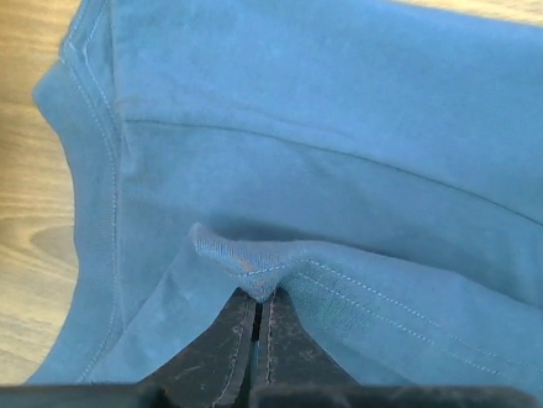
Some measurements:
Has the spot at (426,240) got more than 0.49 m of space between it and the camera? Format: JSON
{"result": false}

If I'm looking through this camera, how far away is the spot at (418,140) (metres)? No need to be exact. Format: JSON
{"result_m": 0.21}

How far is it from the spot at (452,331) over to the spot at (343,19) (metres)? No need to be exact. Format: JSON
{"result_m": 0.14}

